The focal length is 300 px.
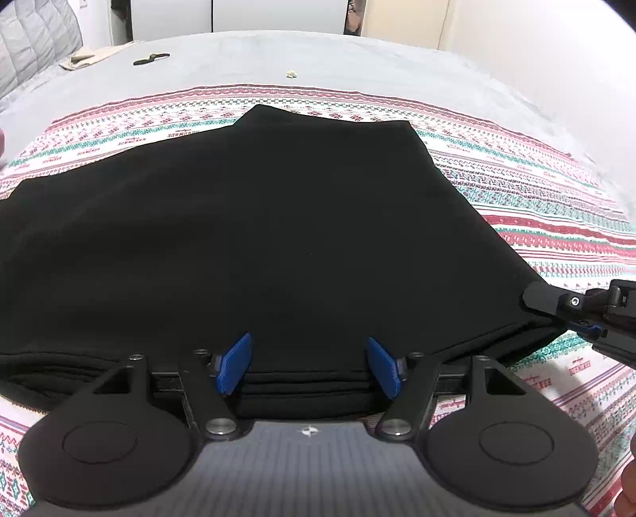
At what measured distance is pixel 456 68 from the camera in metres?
0.751

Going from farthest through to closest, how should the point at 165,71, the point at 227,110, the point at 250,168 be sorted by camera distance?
the point at 165,71, the point at 227,110, the point at 250,168

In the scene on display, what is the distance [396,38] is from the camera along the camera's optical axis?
1.708 metres

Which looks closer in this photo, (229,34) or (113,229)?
(113,229)

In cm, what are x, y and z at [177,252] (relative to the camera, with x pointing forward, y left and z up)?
(16.2, 7.9, 1.0)

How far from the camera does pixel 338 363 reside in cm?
12.9

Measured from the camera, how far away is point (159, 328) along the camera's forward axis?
0.435 feet

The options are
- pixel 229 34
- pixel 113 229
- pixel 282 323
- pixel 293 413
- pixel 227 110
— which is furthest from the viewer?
pixel 229 34

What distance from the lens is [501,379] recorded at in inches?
2.90

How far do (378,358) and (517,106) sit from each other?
92.1 centimetres

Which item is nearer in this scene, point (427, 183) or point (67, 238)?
point (67, 238)

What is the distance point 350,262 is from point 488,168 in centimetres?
27.3

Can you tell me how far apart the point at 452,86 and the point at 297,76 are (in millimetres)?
399

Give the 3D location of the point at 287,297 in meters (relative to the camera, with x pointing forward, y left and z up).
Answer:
(0.149, 0.011, -0.014)

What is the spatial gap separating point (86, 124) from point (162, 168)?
0.290 meters

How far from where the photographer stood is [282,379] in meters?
0.123

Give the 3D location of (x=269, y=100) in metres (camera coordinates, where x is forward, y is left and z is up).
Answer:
(0.355, 0.055, 0.231)

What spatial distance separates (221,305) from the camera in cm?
14.3

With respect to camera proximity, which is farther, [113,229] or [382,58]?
[382,58]

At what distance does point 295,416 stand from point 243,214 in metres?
0.124

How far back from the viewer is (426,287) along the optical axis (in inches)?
6.24

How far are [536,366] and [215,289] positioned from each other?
0.697 ft

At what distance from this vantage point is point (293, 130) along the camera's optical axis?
0.805 feet
